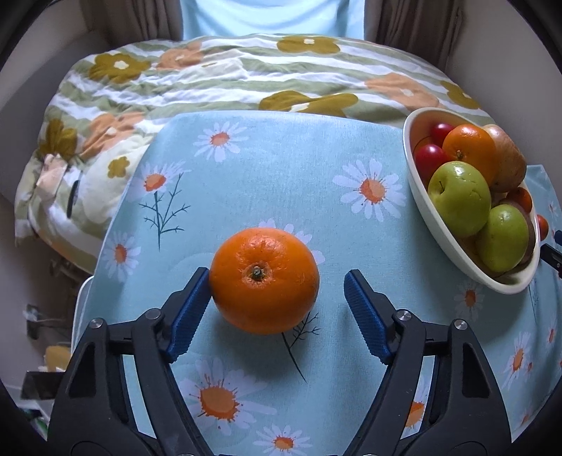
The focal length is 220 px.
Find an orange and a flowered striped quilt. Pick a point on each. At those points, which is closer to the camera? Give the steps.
Orange: at (264, 279), depth: about 9.1 cm
Flowered striped quilt: at (116, 99), depth: about 56.2 cm
Comparison: 9.1 < 56.2
Closer: orange
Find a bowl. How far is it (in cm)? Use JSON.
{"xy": [414, 135], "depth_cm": 16.3}
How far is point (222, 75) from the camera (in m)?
0.600
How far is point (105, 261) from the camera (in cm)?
11.3
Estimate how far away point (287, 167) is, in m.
0.173
